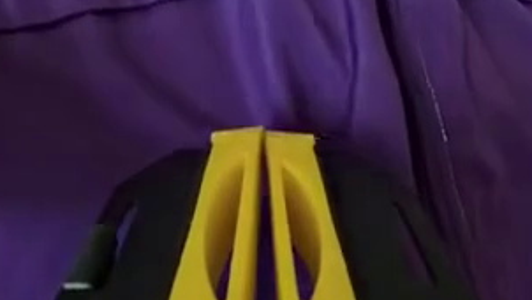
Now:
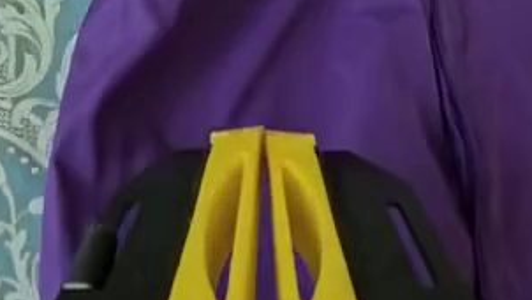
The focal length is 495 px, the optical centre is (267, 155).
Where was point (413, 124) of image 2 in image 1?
out of view
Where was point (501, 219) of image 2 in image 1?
out of view
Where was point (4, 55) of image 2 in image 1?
out of view
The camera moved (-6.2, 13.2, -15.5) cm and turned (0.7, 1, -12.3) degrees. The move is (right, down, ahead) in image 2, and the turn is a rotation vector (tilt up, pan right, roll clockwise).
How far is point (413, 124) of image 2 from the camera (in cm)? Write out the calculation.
Match in image 1: out of view, so can't triangulate
Depth ≈ 30.4 cm
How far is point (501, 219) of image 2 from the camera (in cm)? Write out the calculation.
Match in image 1: out of view, so can't triangulate
Depth ≈ 33.6 cm
